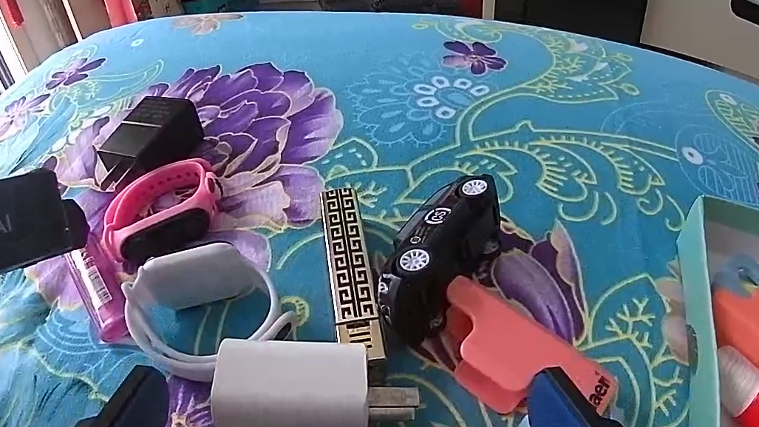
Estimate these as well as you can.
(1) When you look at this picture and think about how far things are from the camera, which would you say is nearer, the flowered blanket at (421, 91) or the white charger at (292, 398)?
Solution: The white charger
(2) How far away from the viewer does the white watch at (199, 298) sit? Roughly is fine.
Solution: 17 centimeters
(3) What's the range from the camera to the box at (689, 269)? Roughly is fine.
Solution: 15 centimeters
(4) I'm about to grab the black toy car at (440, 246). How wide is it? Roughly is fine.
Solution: 3 centimeters
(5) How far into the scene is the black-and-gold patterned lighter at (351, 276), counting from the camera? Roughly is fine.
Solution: 16 centimeters
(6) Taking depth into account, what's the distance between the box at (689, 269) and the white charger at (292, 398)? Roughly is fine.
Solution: 16 centimeters
